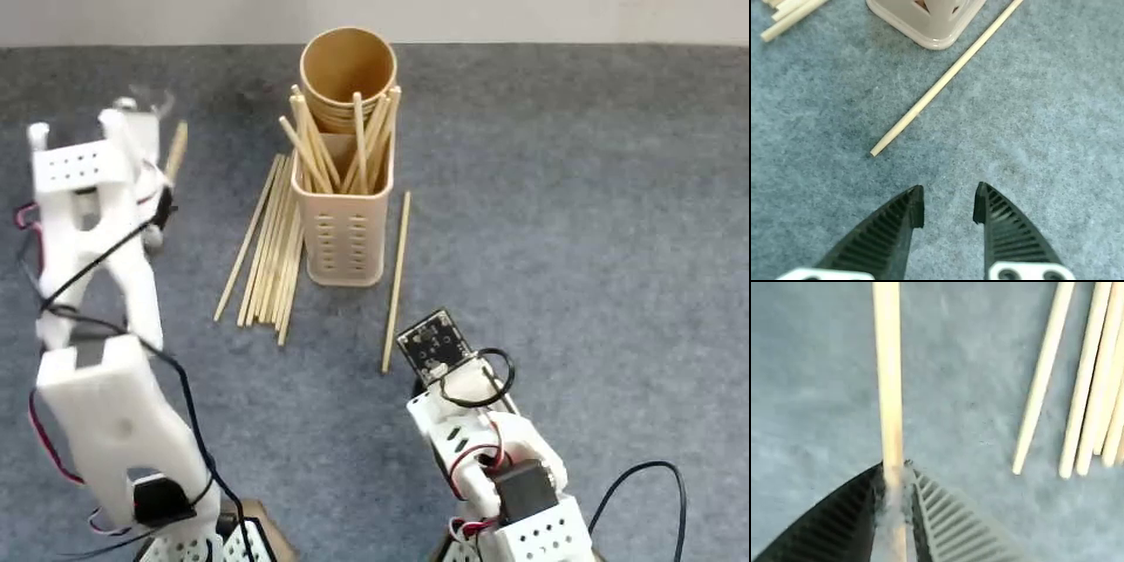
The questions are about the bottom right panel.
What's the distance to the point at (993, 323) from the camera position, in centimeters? Estimated at 16.0 centimeters.
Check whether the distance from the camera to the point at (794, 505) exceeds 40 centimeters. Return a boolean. False
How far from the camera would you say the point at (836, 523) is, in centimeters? 10.2 centimeters or so.
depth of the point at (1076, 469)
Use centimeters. About 19.4 centimeters.
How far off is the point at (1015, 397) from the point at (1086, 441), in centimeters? It's about 3.9 centimeters.
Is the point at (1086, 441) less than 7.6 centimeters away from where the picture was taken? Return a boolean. False
